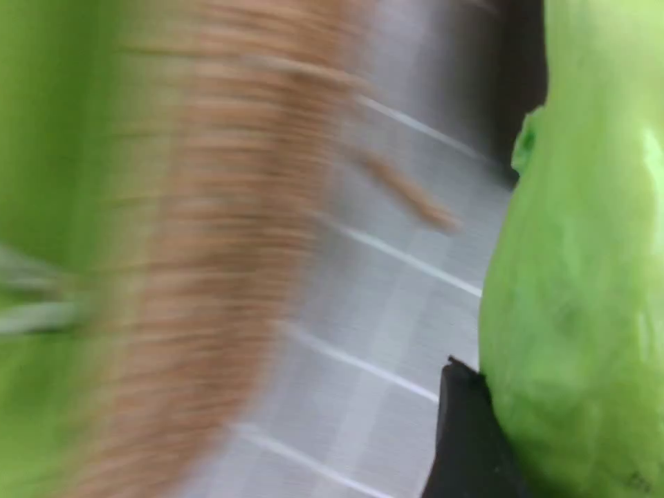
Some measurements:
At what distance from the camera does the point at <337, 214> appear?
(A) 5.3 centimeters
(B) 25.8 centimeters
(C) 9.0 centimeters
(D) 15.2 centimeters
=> (B) 25.8 centimeters
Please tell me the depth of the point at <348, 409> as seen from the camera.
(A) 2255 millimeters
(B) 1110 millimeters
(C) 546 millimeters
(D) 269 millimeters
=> (D) 269 millimeters
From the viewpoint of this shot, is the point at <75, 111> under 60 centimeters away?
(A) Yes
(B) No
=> (A) Yes
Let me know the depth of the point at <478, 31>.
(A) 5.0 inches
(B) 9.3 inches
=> (B) 9.3 inches
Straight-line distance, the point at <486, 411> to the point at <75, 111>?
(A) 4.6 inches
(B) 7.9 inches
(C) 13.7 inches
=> (B) 7.9 inches
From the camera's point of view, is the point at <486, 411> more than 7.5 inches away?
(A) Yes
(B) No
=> (B) No
